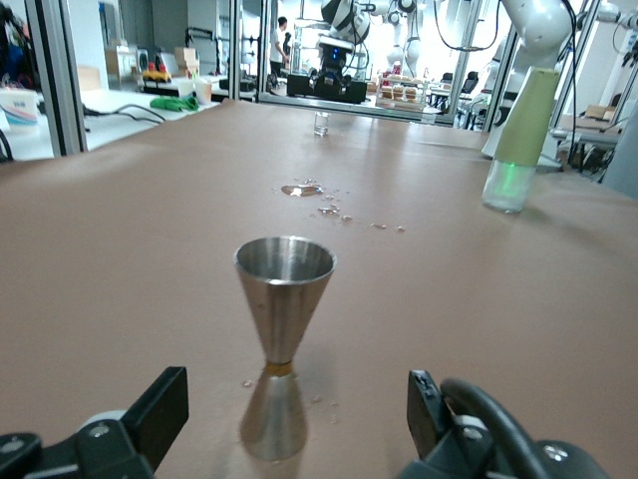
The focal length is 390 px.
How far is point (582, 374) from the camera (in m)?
0.31
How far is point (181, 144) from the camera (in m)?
0.88
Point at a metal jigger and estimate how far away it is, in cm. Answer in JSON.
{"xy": [284, 271], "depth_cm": 20.0}
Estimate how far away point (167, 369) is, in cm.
14.5
